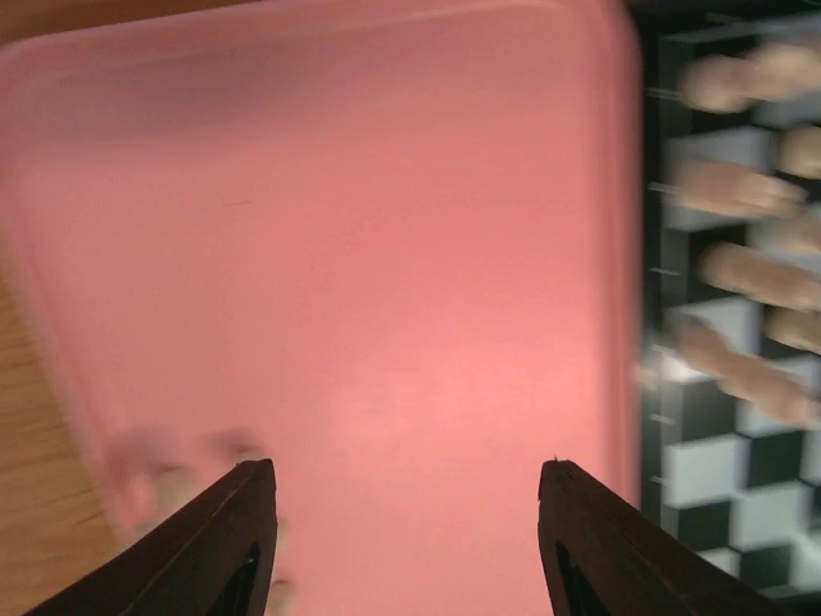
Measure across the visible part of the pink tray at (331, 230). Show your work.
Physical size ≈ 23.7 cm
Opposite edges: (26, 308), (636, 308)
Apparent size = 636 - 26 = 610 px
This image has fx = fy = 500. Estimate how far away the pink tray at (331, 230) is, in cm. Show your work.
Distance = focal length × physical size / apparent size = 500 × 23.7 / 610 = 19.4 cm
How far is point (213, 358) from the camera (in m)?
0.201
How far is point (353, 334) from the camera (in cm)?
20.2
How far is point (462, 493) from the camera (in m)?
0.229
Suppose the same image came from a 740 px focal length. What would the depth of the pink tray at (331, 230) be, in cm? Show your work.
Distance = focal length × physical size / apparent size = 740 × 23.7 / 610 = 28.8 cm
